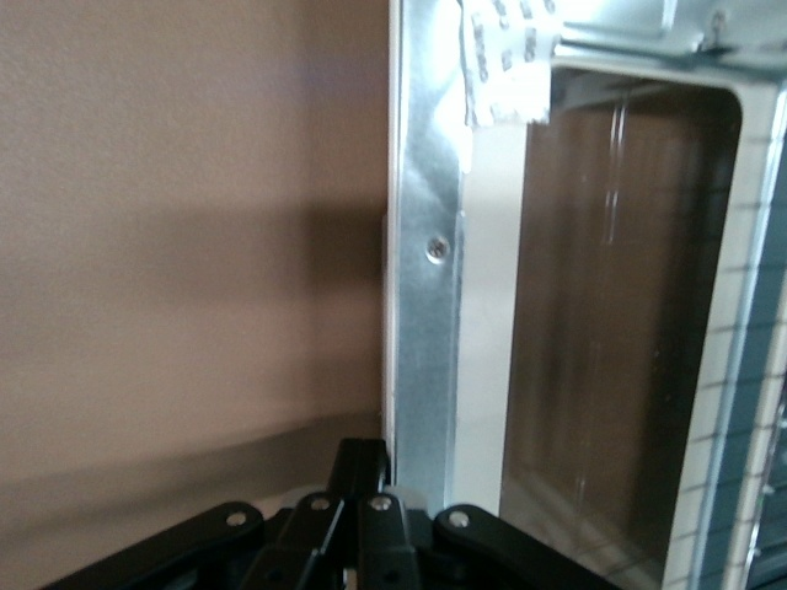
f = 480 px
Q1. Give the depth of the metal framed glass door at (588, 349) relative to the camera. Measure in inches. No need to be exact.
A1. 8

